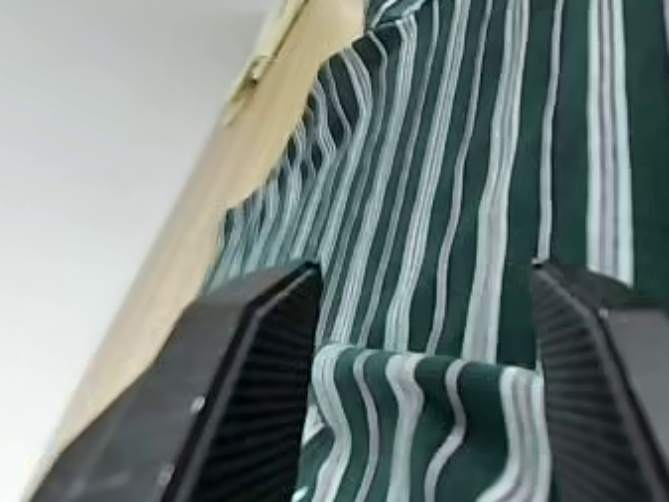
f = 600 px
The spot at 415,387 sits 16.5 cm from the camera.
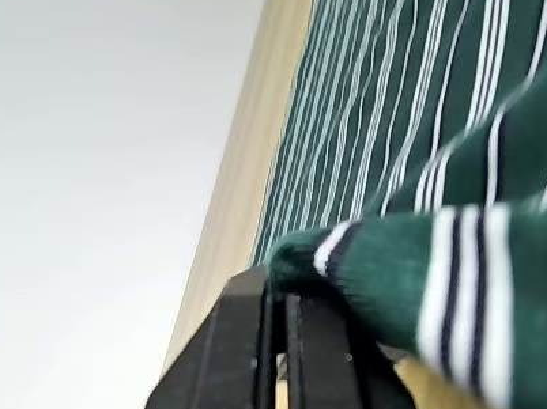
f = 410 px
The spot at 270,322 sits 6.8 cm from the camera.
